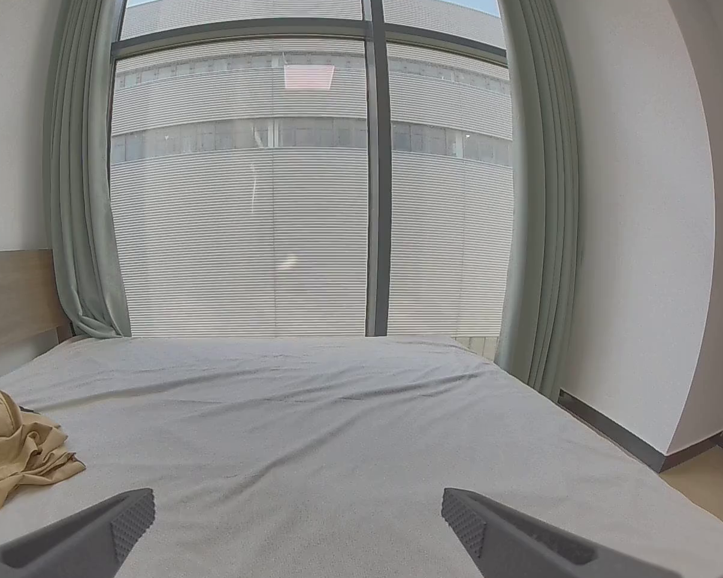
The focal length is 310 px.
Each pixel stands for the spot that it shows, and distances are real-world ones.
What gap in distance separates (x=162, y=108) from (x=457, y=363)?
1874mm

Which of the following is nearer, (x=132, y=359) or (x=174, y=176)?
(x=132, y=359)

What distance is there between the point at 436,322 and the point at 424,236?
1.446 ft

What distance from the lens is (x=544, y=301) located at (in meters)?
1.586

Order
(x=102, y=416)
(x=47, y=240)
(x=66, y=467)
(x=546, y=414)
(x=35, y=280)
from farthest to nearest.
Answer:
(x=47, y=240) > (x=35, y=280) > (x=546, y=414) > (x=102, y=416) > (x=66, y=467)

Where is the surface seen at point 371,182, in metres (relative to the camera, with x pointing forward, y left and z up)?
(1.557, -0.057, 0.531)

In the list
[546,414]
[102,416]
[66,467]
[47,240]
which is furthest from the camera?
[47,240]

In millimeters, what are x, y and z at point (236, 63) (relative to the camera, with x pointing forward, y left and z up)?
(1403, 596, 1236)

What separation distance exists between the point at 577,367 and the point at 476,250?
0.869m

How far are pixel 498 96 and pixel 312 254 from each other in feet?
4.579

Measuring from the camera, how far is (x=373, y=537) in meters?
0.356

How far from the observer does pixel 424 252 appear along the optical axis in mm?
1589

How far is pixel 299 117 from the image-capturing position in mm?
1506

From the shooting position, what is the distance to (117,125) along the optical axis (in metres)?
1.268

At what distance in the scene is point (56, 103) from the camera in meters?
0.970

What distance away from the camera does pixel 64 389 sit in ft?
2.103

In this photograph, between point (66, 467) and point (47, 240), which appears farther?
point (47, 240)

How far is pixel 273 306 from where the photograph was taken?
1.555 meters

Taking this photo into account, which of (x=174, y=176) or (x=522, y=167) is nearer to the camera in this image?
(x=174, y=176)

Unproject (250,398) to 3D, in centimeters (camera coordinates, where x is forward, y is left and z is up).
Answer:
(75.9, 29.5, -29.2)

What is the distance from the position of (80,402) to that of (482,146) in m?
2.045

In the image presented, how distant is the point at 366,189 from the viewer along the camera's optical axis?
1.613 metres

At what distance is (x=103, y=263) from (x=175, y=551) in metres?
1.417
